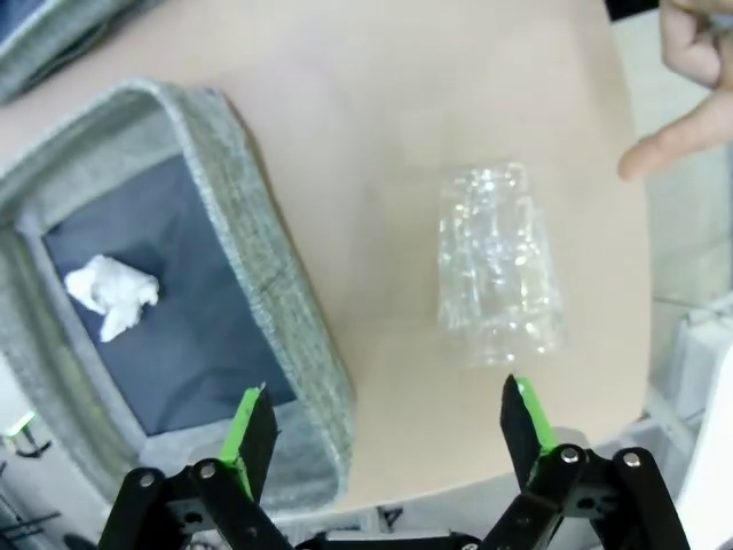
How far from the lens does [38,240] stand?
0.265 m

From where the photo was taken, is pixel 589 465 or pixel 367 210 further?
pixel 367 210

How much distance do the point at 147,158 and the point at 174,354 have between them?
0.496ft

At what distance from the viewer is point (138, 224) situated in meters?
0.269

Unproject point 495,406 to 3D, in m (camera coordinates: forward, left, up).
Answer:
(0.333, -0.110, -0.102)

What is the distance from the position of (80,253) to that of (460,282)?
29.0 centimetres

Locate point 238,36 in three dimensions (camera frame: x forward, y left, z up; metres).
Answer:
(0.235, 0.083, 0.164)

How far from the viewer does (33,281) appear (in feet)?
0.879

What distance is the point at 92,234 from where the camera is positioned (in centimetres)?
27.0

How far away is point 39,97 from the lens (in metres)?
0.236

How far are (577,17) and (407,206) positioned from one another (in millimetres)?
191

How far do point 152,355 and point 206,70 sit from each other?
8.67 inches

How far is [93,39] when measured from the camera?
0.215 metres

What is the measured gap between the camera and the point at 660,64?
37.53 inches

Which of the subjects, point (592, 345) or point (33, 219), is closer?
point (33, 219)

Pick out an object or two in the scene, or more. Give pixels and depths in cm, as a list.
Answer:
- cup (501, 267): 28.4 cm

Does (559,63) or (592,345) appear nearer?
(559,63)

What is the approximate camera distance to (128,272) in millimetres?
268
